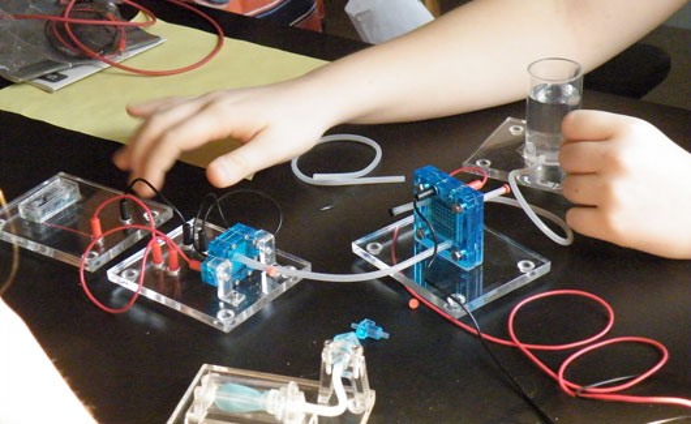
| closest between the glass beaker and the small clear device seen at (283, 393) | The small clear device. |
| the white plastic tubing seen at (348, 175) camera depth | 98 centimetres. |
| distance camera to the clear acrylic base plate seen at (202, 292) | 86 centimetres. |
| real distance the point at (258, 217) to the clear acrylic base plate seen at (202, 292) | 10 centimetres. |
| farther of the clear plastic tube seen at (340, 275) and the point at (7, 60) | The point at (7, 60). |
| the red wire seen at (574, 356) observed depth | 80 centimetres. |
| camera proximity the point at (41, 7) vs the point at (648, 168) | The point at (648, 168). |
